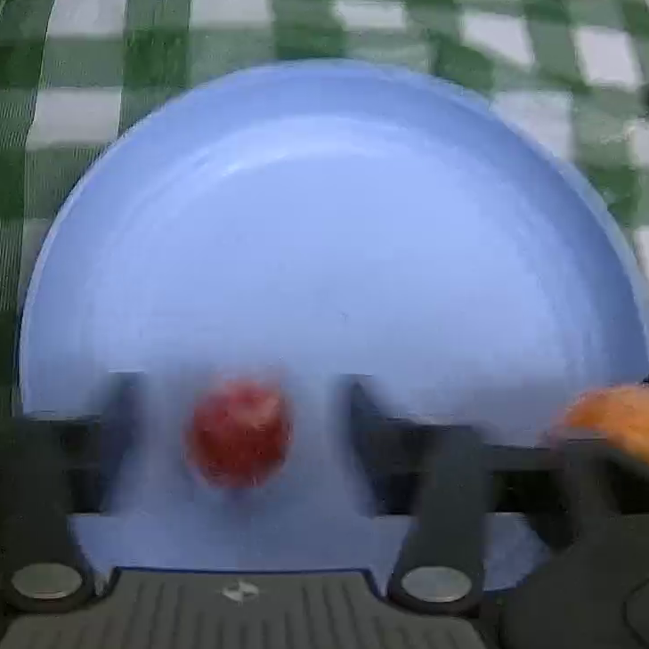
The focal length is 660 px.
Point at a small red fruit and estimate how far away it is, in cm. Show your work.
Pixel: (239, 432)
Endpoints: (183, 433), (292, 433)
Size in pixels = 292 - 183 = 109 px
Physical size ≈ 2.9 cm
Distance = focal length · physical size / size in pixels = 660 · 2.9 / 109 = 17.6 cm
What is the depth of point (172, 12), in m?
0.260
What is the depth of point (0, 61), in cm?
24.6
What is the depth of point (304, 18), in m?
0.266
